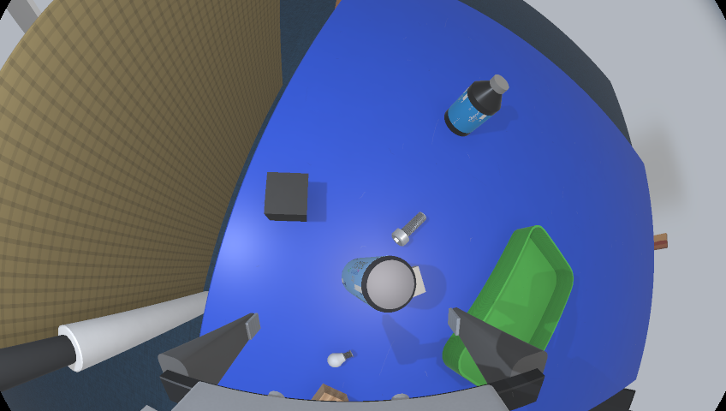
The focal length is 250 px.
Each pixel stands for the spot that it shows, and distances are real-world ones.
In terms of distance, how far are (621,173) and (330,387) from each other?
3.991 feet

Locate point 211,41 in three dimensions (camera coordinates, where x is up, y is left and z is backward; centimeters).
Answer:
(43.6, 40.2, -49.2)

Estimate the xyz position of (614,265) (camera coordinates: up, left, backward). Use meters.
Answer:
(-0.195, -0.810, -0.514)

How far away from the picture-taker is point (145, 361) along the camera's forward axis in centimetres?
78.1

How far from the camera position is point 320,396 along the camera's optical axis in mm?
272

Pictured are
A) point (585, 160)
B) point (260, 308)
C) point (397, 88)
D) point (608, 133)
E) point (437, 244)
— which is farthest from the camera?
point (608, 133)

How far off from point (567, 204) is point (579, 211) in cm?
6.6

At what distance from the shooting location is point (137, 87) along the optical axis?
1.034 ft

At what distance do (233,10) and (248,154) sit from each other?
2.424 feet

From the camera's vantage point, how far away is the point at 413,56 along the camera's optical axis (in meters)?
0.47

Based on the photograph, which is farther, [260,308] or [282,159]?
[282,159]

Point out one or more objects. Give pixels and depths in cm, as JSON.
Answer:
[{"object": "bolt", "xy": [407, 229], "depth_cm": 35.7}, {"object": "can", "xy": [380, 282], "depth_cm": 21.7}, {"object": "bottle", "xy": [476, 105], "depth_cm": 35.6}, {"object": "tray", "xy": [520, 299], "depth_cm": 39.6}, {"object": "bulb", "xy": [338, 358], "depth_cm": 29.6}, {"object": "block", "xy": [286, 196], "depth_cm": 29.6}]

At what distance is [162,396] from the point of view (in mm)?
753

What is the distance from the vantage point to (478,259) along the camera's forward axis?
394 millimetres

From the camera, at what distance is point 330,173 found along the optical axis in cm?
36.9

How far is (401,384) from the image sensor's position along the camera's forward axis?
32.0 centimetres

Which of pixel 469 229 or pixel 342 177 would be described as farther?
pixel 469 229

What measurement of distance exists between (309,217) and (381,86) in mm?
270
